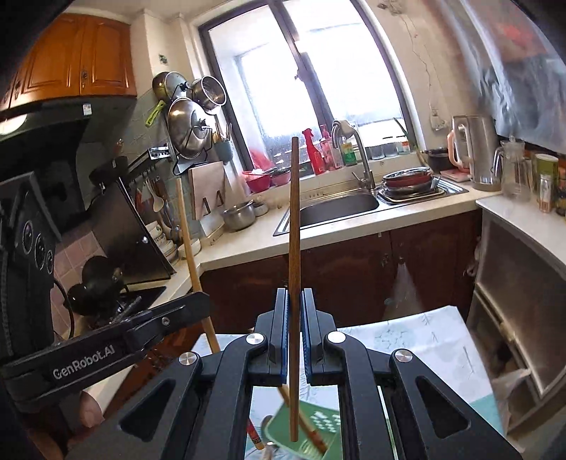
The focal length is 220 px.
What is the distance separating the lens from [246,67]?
1.161 metres

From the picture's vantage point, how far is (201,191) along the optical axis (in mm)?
985

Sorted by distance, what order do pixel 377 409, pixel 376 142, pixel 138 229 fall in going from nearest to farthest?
pixel 377 409, pixel 138 229, pixel 376 142

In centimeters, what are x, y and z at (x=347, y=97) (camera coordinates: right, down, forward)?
(37.0, -93.9, 113.4)

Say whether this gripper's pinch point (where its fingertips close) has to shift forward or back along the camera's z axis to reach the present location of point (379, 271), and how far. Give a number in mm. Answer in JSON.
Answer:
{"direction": "forward", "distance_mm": 621}

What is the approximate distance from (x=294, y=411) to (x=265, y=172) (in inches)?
56.68

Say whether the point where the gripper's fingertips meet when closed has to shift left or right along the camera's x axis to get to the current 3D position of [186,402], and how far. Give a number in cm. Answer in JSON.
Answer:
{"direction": "left", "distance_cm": 3.5}

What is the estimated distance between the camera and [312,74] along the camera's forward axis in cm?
110.8

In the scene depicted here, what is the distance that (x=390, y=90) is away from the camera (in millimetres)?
1036

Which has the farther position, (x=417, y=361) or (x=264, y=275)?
(x=264, y=275)

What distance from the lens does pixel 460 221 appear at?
61.2 centimetres

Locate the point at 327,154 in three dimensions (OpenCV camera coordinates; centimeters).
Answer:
(22.4, -52.9, 121.3)

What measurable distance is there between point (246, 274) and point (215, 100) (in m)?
1.114

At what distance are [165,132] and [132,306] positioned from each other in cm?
85.5

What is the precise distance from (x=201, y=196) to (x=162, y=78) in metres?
0.748

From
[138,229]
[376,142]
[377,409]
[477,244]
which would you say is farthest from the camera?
[376,142]

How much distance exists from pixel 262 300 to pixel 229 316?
0.212 meters

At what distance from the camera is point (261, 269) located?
0.839 m

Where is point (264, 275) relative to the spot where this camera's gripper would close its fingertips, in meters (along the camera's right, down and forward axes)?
(-0.102, 0.086, 0.713)

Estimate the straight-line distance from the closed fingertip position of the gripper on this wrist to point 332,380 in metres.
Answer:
0.062

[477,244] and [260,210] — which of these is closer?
[477,244]

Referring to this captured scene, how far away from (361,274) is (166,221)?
0.968 m

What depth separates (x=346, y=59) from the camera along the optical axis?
1.020 metres

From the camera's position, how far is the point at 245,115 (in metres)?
1.307

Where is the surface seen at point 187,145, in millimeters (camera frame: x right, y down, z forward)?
(-505, -483, 915)

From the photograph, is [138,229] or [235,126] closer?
[138,229]

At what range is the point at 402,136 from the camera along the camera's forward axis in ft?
3.711
